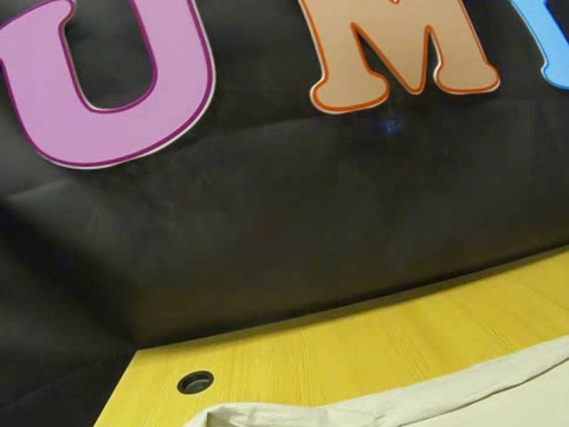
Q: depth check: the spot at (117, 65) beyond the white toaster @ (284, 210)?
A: White toaster not found.
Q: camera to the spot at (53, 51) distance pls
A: 0.384m.
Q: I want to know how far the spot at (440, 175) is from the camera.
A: 0.525m.
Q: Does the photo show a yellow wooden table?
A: Yes.
